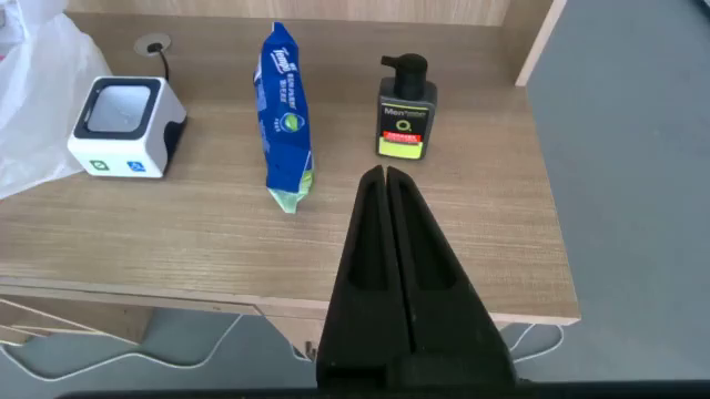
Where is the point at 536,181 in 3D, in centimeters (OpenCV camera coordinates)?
(22.8, -2.2, 45.8)

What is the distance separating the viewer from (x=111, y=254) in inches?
15.64

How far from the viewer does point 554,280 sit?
38.8 centimetres

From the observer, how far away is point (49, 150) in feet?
1.382

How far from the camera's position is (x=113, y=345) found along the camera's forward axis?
3.262 ft

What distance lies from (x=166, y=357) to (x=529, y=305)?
3.184 feet

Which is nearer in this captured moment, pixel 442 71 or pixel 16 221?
pixel 16 221

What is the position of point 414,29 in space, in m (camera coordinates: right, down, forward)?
(0.099, -0.288, 0.616)

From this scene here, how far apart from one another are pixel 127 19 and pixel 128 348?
84.2 centimetres

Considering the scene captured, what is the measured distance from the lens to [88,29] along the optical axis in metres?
0.611

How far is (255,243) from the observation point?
16.12 inches

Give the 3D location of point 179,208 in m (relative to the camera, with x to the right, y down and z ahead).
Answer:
(-0.210, 0.012, 0.429)

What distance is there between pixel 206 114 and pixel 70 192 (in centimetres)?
19.1

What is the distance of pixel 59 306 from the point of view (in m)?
0.899

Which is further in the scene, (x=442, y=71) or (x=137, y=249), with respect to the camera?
(x=442, y=71)

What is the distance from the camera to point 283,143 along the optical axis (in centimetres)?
35.8

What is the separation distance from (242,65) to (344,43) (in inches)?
6.56

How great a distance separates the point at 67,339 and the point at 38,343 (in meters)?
0.078

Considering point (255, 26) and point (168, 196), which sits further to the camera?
point (255, 26)

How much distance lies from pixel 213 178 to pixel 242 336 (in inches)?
27.50

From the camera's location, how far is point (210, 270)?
0.390 metres
